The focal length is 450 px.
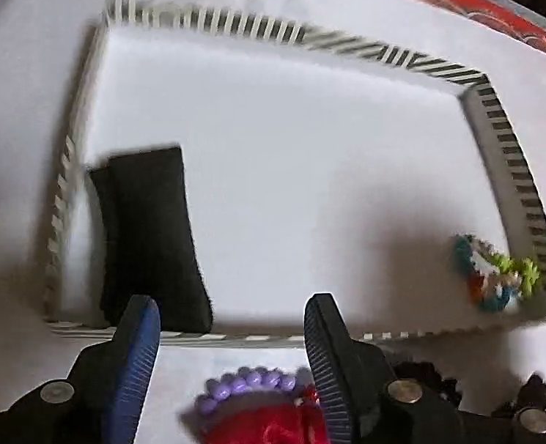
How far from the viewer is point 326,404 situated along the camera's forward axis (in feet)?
0.315

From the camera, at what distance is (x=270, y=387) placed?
0.755ft

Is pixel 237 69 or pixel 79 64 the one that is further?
pixel 237 69

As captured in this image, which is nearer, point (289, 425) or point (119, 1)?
point (289, 425)

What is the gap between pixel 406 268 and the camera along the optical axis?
29.0cm

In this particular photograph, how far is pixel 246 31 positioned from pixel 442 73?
17.9 cm

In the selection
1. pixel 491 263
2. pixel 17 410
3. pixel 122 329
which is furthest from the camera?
pixel 491 263

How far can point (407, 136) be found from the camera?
0.346 m

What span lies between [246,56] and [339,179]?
0.121 m

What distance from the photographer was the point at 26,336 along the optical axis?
204 millimetres

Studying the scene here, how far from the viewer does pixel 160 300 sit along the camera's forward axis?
203 millimetres

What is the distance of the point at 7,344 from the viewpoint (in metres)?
0.198

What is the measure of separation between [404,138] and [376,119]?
0.090ft

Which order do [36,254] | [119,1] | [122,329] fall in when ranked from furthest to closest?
[119,1] → [36,254] → [122,329]

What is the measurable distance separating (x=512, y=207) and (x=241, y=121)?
0.228 metres

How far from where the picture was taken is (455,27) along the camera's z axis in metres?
0.468

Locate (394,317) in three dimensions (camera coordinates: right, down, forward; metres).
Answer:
(0.076, 0.060, 0.270)

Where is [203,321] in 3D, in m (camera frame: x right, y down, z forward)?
(-0.032, 0.047, 0.206)

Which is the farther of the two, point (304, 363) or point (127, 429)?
point (304, 363)

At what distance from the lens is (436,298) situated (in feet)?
0.938

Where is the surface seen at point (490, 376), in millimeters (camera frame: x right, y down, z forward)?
(151, 108, 273)

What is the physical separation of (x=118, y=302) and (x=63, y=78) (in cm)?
17.6

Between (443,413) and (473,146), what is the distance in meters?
0.343
